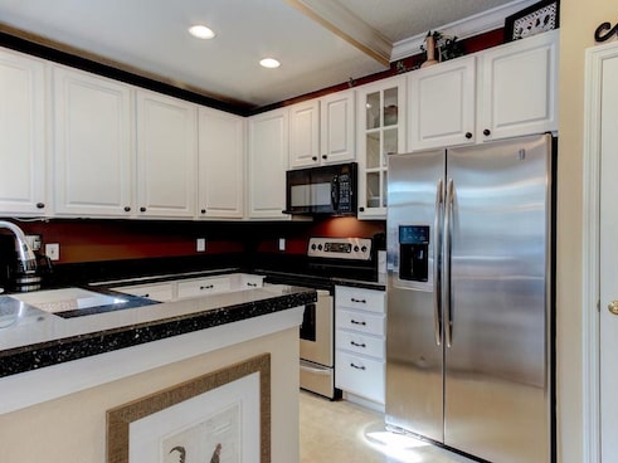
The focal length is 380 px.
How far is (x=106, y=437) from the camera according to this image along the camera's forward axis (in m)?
0.76

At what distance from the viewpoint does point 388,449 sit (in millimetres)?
2224

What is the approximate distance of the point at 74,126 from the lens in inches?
107

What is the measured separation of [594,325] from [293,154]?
8.28ft

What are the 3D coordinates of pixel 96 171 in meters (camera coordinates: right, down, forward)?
(-1.49, -0.42, 2.84)

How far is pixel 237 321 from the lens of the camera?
0.94m

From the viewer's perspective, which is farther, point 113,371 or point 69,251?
point 69,251

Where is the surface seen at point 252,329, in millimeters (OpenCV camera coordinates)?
(-142, 252, 1008)

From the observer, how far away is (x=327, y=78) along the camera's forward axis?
3.16m

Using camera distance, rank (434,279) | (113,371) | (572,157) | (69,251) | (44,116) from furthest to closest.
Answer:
(69,251), (44,116), (434,279), (572,157), (113,371)

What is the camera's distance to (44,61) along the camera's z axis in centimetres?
258

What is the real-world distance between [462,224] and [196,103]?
8.20 ft

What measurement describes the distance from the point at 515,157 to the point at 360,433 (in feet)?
6.20

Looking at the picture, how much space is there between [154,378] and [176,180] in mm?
2647

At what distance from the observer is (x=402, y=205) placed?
91.3 inches

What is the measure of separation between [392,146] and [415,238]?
843 mm

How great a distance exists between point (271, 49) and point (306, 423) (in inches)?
100

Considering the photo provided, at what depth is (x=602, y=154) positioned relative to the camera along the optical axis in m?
1.62

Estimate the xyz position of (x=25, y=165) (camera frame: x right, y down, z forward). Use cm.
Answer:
(-174, -41, 254)

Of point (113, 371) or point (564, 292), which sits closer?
point (113, 371)

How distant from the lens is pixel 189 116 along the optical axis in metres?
3.33

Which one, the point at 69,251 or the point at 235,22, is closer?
the point at 235,22

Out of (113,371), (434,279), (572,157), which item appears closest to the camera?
(113,371)
